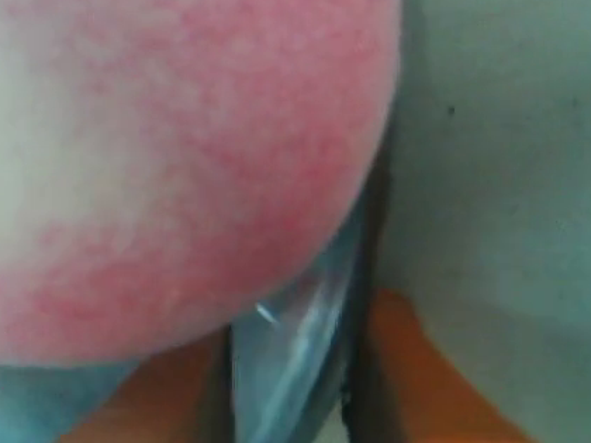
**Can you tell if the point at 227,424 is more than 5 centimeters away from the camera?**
Yes

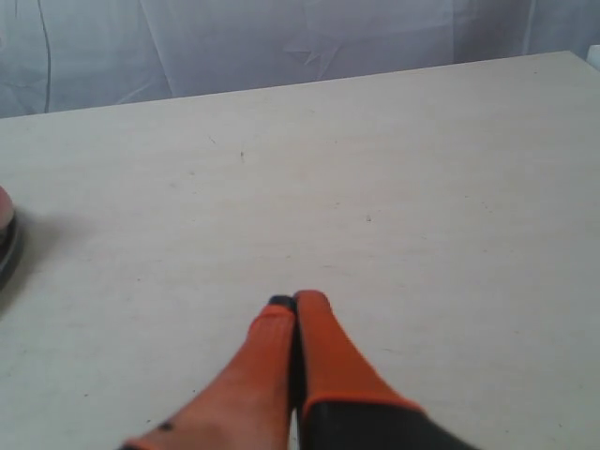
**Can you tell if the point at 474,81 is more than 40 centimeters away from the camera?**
Yes

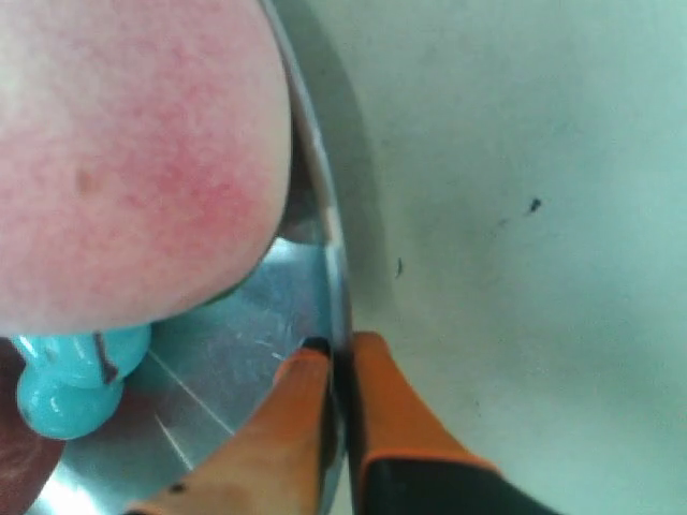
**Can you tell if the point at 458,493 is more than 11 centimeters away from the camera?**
No

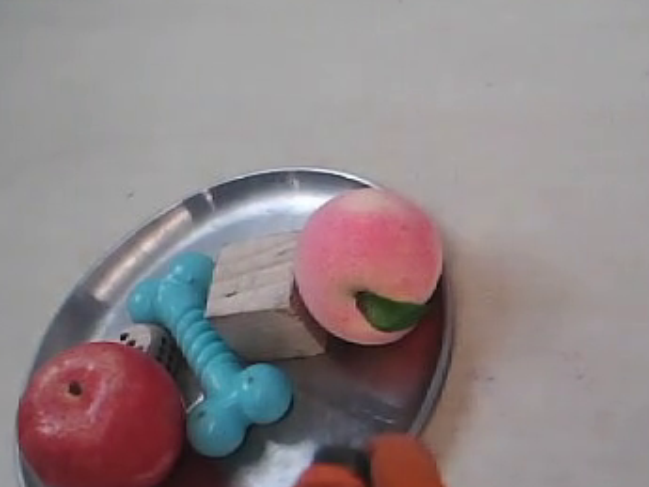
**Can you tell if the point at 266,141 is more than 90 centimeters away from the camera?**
No

